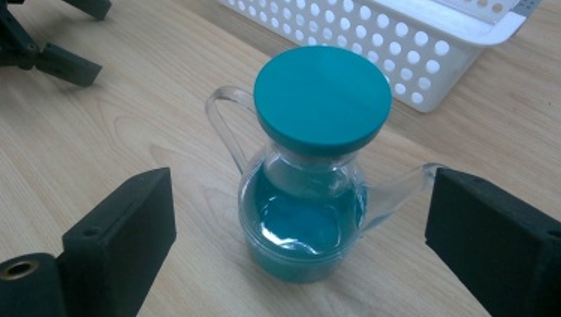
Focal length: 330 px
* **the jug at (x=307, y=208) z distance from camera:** 12.9 centimeters
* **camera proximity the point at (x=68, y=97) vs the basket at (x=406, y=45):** The basket at (x=406, y=45)
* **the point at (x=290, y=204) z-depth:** 13.0 centimeters
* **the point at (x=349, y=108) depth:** 9.9 centimeters
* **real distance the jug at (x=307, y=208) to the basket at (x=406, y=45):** 15.0 centimeters
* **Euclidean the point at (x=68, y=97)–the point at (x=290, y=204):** 23.0 centimeters
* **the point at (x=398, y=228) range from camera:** 20.2 centimeters
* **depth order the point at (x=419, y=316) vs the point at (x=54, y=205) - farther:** The point at (x=54, y=205)
